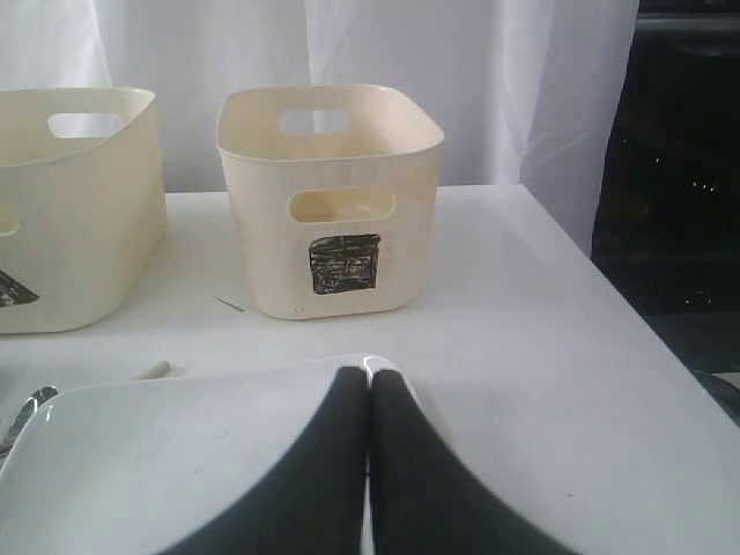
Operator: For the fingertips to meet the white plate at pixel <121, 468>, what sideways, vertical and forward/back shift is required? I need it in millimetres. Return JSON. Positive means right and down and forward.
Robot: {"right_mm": -140, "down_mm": 162, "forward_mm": 169}
